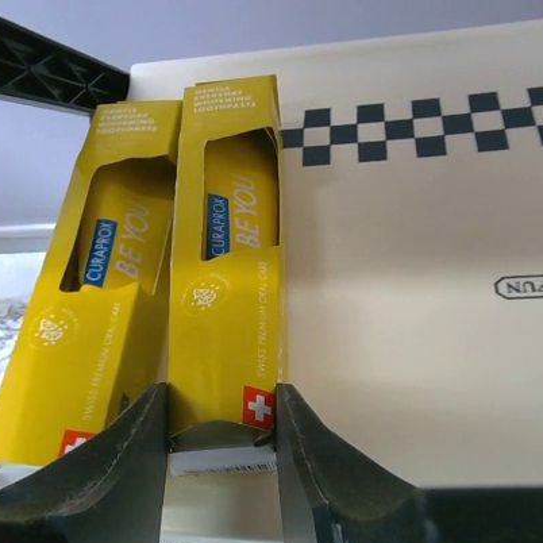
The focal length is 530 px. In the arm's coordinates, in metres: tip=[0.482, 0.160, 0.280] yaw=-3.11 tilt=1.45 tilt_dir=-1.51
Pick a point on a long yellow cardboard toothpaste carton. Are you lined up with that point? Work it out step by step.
Long yellow cardboard toothpaste carton: at (227, 320)
Where the gripper would land if lowered vertically: (222, 397)
Offset right in the image ≈ 0.003 m
Offset up in the image ≈ 0.022 m
Image right, in the arm's axes = (cos(yaw), sin(yaw)) = (cos(-3.11), sin(-3.11)) = (-1.000, -0.032)
Image up, in the arm's axes = (-sin(yaw), cos(yaw)) = (0.032, -1.000)
Move = offset right * image right + offset up * image up = 0.003 * (-1.000, -0.032) + 0.022 * (0.032, -1.000) = (-0.002, -0.022) m
Goal = tip + move = (0.482, 0.160) + (-0.002, -0.022) = (0.480, 0.138) m
Distance to move = sqrt((-0.002)^2 + (-0.022)^2) = 0.022 m
Lined up (within 0.02 m)? 0.022 >= 0.02, so no
